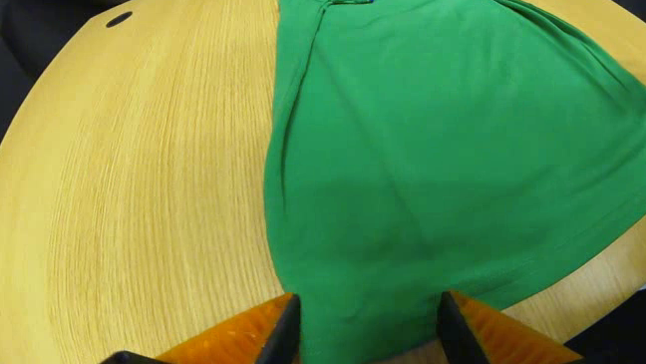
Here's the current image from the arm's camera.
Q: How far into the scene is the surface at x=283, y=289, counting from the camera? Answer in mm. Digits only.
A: 139
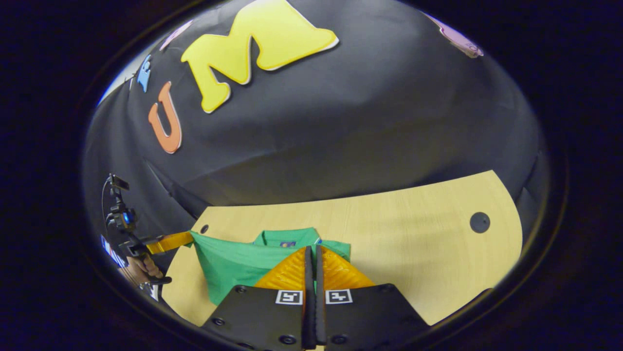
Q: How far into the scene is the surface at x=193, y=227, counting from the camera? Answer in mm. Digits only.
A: 535
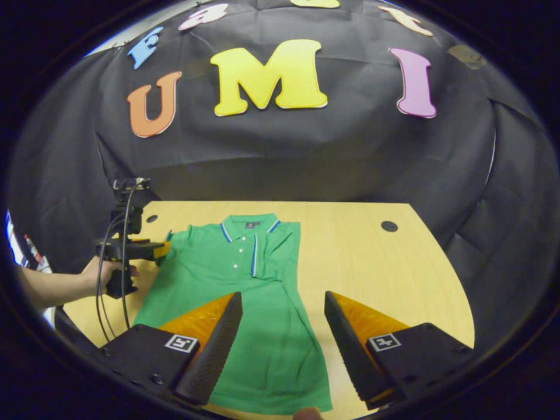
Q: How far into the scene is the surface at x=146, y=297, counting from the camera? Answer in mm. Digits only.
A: 307
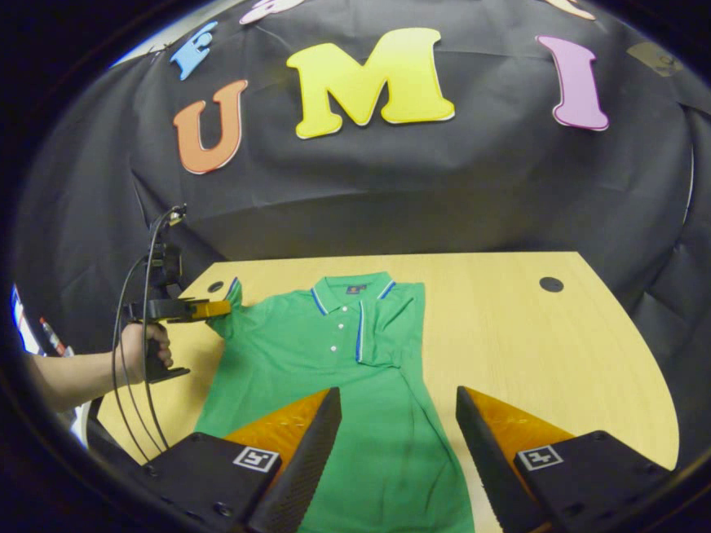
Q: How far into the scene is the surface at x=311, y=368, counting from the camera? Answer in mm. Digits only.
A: 370
